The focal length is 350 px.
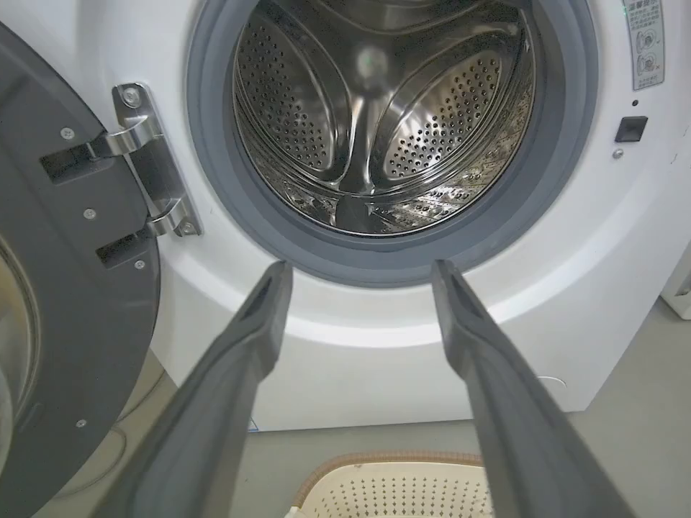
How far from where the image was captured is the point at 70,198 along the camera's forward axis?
0.818 feet

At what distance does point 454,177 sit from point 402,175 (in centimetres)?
10.3

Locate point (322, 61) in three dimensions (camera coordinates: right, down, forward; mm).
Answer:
(-41, -334, 588)

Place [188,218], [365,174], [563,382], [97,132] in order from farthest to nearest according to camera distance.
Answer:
[365,174] > [563,382] > [188,218] > [97,132]

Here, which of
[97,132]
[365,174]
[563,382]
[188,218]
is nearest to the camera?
[97,132]

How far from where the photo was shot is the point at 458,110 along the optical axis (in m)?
0.639

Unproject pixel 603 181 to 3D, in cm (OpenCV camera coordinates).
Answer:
(24.2, -7.3, 31.2)

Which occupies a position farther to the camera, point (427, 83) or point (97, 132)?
point (427, 83)

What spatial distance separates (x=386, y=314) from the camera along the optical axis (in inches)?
16.78

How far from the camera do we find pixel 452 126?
0.654 meters

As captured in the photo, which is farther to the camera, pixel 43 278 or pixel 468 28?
pixel 468 28

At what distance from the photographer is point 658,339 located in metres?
0.648

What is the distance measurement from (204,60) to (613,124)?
33.6cm

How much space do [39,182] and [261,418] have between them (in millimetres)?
435

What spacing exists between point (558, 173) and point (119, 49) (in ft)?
1.219

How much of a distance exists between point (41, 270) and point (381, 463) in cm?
37.7

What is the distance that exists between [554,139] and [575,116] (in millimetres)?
26

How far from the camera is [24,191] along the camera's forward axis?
23.0cm

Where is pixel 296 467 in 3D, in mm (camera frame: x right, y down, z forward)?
(-76, 324, 553)

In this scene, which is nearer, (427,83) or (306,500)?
(306,500)

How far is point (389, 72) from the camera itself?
0.601m

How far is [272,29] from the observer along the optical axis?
558mm

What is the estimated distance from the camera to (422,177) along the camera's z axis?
0.688 m
